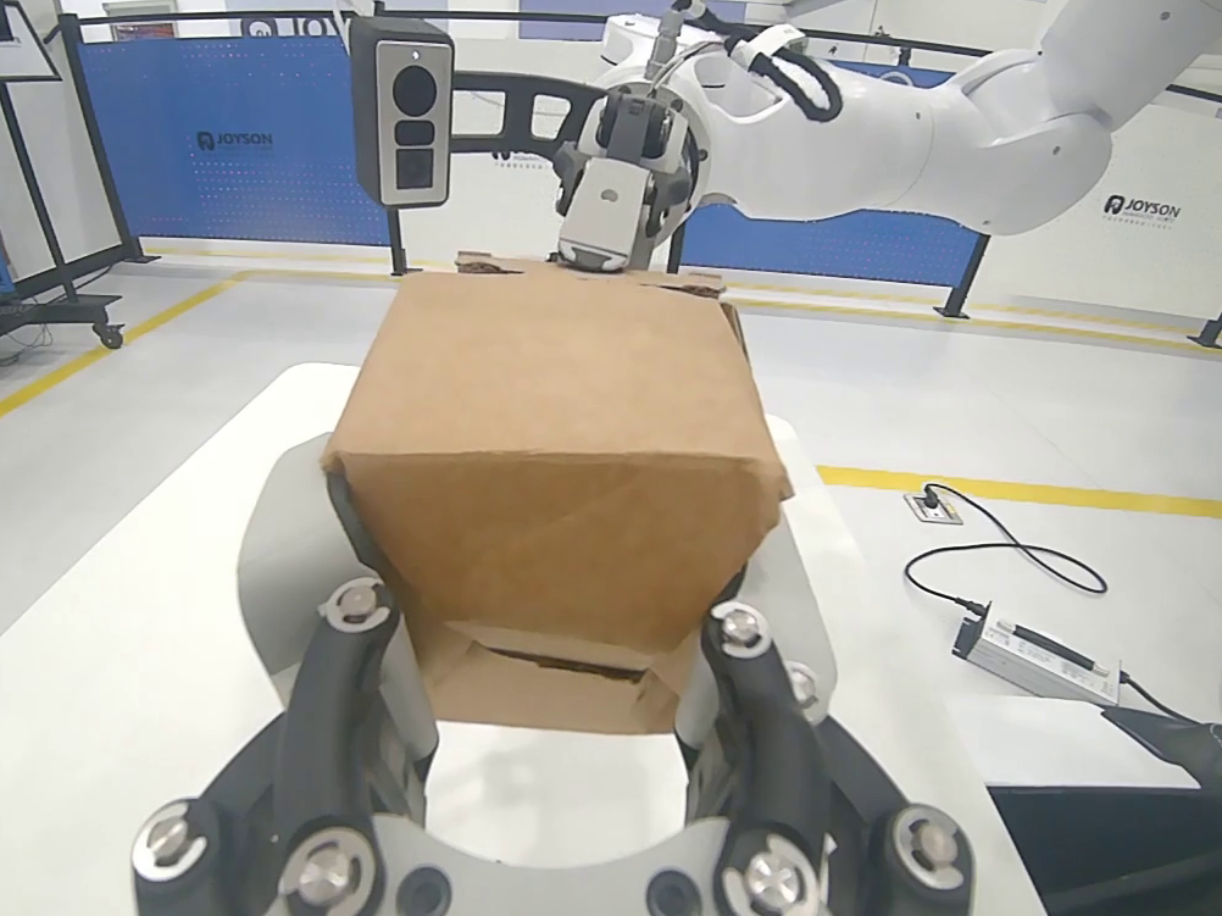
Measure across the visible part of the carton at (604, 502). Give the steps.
Physical size ≈ 6.8 cm
Endpoints: (347, 477), (776, 519)
Size in the image = √((776 - 347)² + (519 - 477)²) = 431 px
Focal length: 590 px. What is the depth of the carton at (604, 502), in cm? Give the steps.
Depth = focal length · physical size / size in the image = 590 · 6.8 / 431 = 9.3 cm
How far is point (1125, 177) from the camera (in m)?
2.441
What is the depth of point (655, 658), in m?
0.111
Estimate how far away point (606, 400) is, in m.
0.095
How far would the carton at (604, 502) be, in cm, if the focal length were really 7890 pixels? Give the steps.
Depth = focal length · physical size / size in the image = 7890 · 6.8 / 431 = 124.5 cm
